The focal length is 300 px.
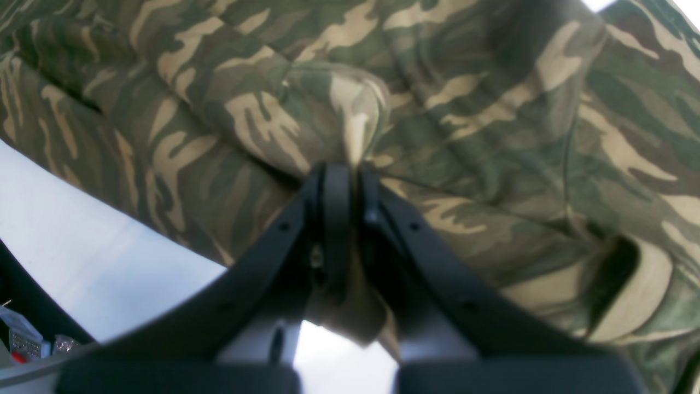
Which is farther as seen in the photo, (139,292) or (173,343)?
(139,292)

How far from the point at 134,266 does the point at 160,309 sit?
0.039 m

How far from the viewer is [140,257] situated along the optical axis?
227 millimetres

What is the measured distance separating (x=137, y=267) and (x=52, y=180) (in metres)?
0.115

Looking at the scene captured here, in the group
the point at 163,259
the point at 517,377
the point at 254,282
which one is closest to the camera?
the point at 517,377

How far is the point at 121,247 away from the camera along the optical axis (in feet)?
0.760

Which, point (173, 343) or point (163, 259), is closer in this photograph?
point (173, 343)

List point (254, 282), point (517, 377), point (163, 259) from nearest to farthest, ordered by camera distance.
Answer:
point (517, 377)
point (254, 282)
point (163, 259)

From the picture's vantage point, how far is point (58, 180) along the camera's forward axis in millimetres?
249

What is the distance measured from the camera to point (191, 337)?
1.94 inches

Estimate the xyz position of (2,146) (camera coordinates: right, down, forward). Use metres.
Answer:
(-0.317, -0.046, 0.266)

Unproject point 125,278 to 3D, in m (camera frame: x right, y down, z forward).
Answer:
(-0.173, 0.062, 0.228)

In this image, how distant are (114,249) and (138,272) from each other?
29 millimetres

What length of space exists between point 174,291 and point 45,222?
0.138 metres

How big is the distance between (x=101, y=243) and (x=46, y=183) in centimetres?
8.1

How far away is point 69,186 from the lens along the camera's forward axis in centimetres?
24.7

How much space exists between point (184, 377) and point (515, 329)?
5.1 cm

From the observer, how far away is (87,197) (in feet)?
0.794

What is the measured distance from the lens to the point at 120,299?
227 mm

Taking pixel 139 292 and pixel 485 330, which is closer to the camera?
pixel 485 330

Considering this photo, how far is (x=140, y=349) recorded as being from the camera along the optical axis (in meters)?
0.047

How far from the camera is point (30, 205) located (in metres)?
0.253

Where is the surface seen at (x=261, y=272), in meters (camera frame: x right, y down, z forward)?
(-0.020, 0.017, 0.066)
